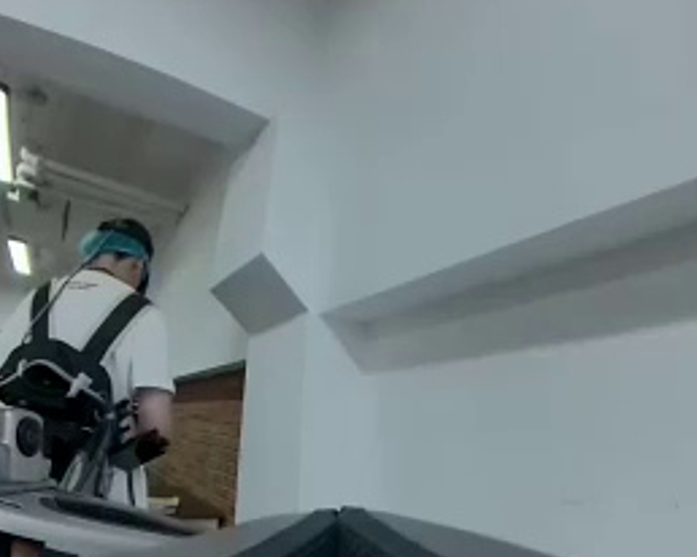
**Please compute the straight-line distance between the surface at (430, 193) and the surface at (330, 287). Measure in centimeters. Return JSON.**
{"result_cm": 40.2}

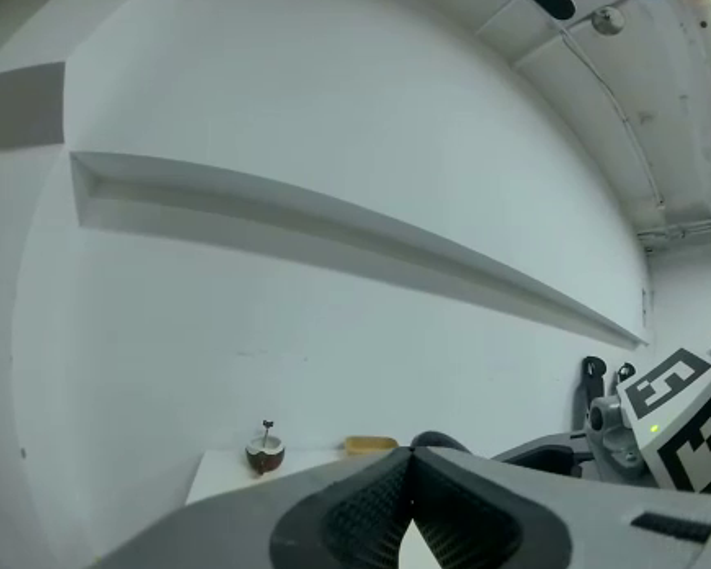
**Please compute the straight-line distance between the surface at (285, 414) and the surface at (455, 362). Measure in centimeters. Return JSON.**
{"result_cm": 70.0}

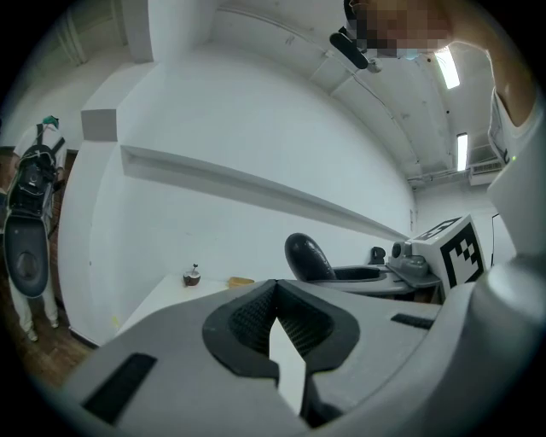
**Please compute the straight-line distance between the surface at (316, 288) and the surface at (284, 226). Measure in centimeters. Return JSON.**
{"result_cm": 100.2}

